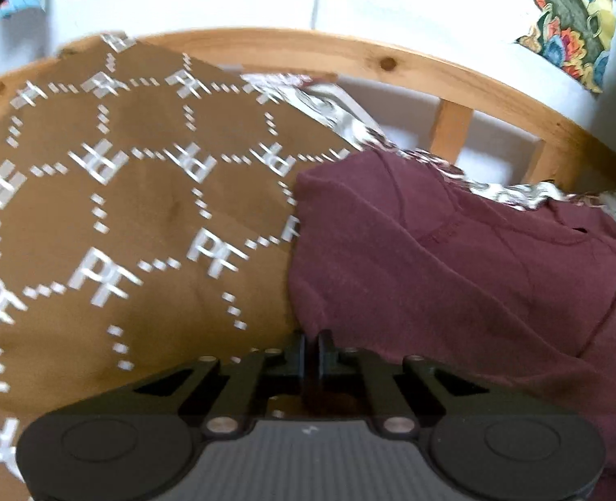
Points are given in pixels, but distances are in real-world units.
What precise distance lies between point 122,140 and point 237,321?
143 millimetres

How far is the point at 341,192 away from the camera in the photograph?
20.5 cm

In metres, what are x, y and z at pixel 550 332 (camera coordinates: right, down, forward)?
(0.185, 0.060, 0.169)

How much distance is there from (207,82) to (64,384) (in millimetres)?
248

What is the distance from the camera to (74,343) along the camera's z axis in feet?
0.363

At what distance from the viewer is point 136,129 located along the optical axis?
17.4cm

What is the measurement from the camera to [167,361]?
0.138 m

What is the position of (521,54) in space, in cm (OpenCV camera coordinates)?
(33.7, -31.8, 31.2)

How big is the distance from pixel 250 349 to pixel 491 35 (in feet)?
1.691

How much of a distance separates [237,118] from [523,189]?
0.396 m

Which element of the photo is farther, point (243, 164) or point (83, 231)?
point (243, 164)

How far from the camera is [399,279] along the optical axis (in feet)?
0.582

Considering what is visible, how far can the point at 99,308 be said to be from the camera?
0.416 feet

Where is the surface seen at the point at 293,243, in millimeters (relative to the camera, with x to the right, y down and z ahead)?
(-10, -5, 217)

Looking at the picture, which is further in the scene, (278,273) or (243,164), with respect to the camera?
(243,164)

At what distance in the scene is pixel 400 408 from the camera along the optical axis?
0.063 m

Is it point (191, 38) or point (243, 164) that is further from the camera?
point (191, 38)

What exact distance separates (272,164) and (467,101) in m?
0.284

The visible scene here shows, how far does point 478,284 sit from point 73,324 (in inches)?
9.59

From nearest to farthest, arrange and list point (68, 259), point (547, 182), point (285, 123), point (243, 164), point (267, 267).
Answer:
point (68, 259) < point (267, 267) < point (243, 164) < point (285, 123) < point (547, 182)

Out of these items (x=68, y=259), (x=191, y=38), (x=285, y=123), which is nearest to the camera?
(x=68, y=259)

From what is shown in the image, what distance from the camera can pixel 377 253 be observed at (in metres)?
0.185

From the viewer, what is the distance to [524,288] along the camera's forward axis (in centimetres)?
18.3
